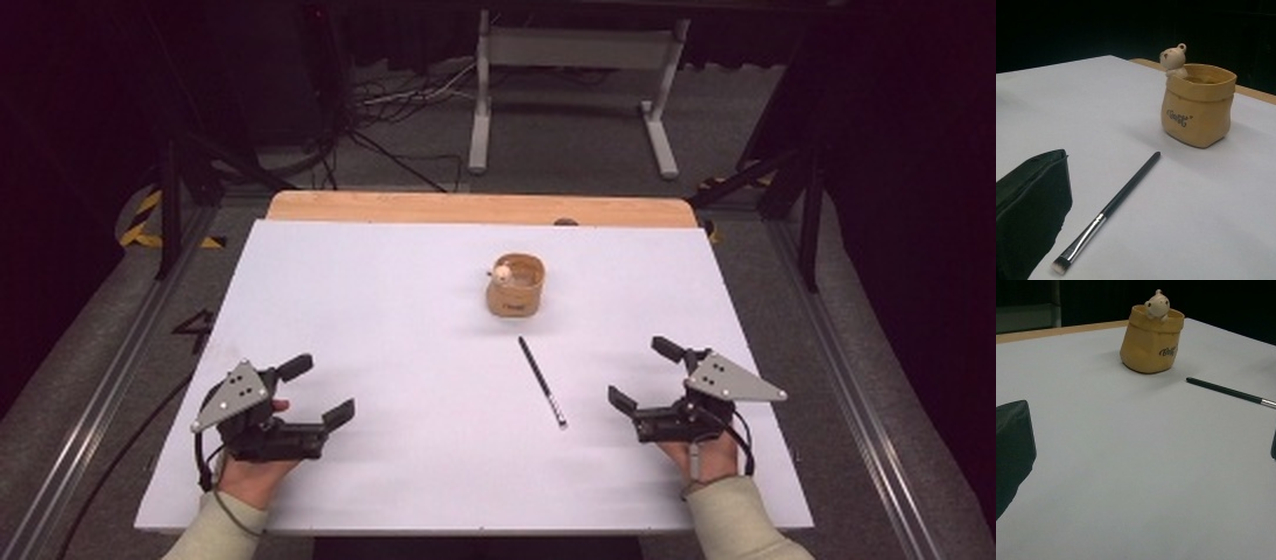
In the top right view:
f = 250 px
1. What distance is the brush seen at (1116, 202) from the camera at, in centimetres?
Approximately 21.1 centimetres
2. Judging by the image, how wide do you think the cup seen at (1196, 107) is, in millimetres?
Approximately 76 millimetres
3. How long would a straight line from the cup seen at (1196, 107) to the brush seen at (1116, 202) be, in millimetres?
Approximately 126 millimetres
